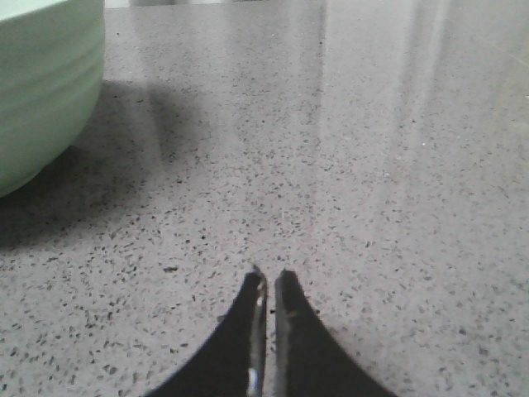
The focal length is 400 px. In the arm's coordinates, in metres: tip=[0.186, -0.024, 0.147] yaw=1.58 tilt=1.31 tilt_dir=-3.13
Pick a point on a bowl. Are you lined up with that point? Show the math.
Bowl: pixel (42, 83)
Spot straight below the gripper: (276, 371)
Error right in the picture ≈ -0.089 m
Error up in the picture ≈ 0.089 m
Picture right, in the arm's axes = (cos(yaw), sin(yaw)) = (cos(1.58), sin(1.58)) = (-0.009, 1.000)
Picture up, in the arm's axes = (-sin(yaw), cos(yaw)) = (-1.000, -0.009)
Move = error right × picture right + error up × picture up = -0.089 × (-0.009, 1.000) + 0.089 × (-1.000, -0.009) = (-0.088, -0.090) m
Target = tip + move = (0.186, -0.024) + (-0.088, -0.090) = (0.098, -0.114) m
Distance to move = √((-0.088)² + (-0.090)²) = 0.126 m
Lined up (within 0.02 m)? 0.126 ≥ 0.02, so no
